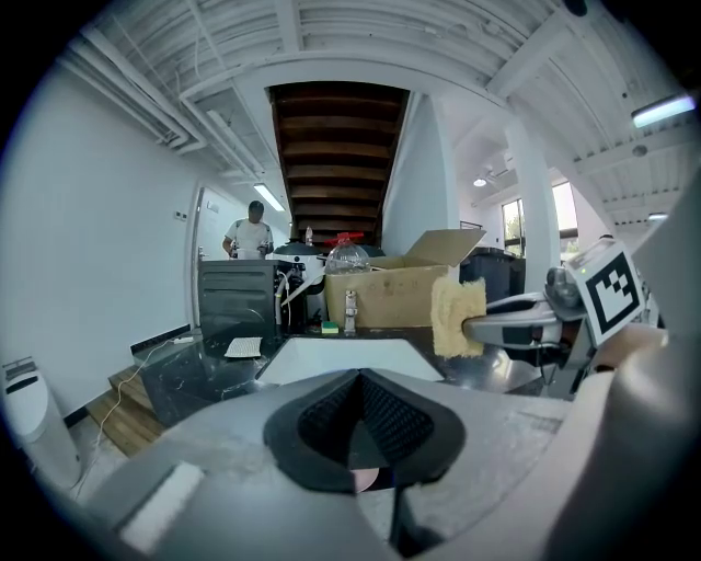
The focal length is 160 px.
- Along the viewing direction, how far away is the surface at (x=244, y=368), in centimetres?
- Its depth is about 32.7 centimetres.
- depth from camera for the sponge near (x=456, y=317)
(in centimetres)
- It's about 16.6 centimetres away.
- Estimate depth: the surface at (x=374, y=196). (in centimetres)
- That's 197.5 centimetres.
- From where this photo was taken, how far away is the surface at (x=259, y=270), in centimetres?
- That's 78.7 centimetres.
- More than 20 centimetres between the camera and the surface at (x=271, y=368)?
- Yes
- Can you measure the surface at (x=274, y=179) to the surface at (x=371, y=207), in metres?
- Around 1.986 metres.
